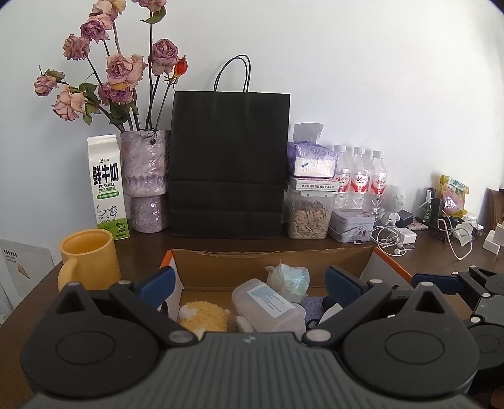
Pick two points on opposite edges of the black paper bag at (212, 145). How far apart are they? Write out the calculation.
Physical span ≈ 24.8 cm
Edge pixels: (170, 143), (286, 149)
Apparent span = √((286 - 170)² + (149 - 143)²) = 116 px
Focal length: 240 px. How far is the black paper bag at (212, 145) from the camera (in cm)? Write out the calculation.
Distance from the camera = focal length · physical span / apparent span = 240 · 24.8 / 116 = 51.3 cm
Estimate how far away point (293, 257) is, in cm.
33.7
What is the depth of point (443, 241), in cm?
54.0
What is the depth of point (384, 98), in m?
0.56
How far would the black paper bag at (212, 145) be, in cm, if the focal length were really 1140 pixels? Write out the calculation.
Distance from the camera = focal length · physical span / apparent span = 1140 · 24.8 / 116 = 243.7 cm
